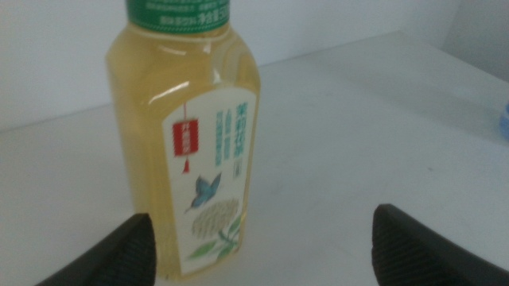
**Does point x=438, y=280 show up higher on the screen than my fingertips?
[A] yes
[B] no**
B

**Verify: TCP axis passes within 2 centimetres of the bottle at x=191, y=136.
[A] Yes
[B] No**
B

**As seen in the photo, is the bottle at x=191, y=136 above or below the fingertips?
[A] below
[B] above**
B

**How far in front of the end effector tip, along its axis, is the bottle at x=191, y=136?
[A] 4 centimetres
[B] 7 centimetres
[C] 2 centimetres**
A

